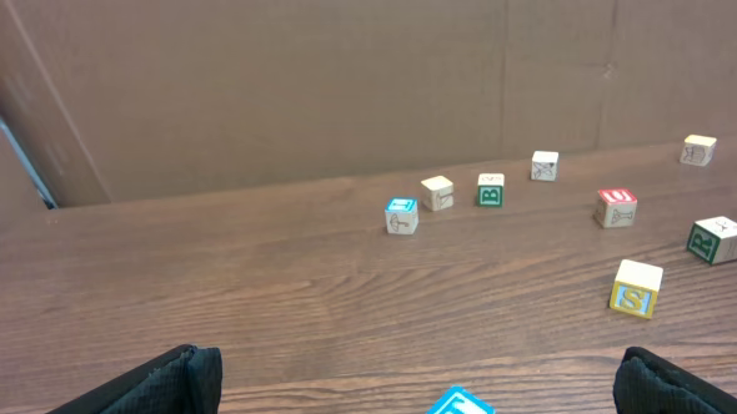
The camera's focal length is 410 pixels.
<question>gripper moves left: farther from the pale cube located at <615, 211>?</question>
<answer>yes</answer>
<question>quick one: does the pale cube located at <615, 211> move right or left to get to the green-marked cube located at <490, 180>?</question>
<answer>left</answer>
